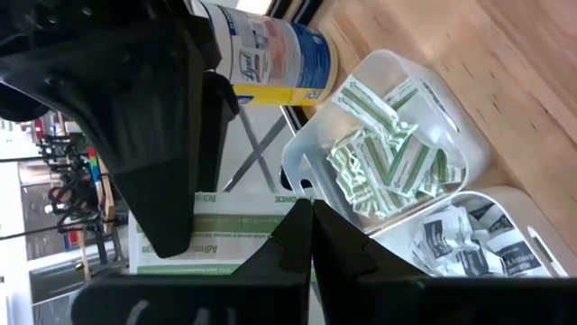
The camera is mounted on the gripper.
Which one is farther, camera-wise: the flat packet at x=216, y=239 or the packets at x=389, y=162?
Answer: That would be the packets.
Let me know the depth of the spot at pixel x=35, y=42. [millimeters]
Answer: About 82 mm from the camera.
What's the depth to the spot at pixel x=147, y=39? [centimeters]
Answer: Its depth is about 9.0 cm.
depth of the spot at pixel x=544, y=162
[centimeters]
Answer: Roughly 23.3 cm from the viewpoint.
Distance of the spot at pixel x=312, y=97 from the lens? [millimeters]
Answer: Estimated at 376 mm.
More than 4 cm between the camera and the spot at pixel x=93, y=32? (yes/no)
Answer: yes
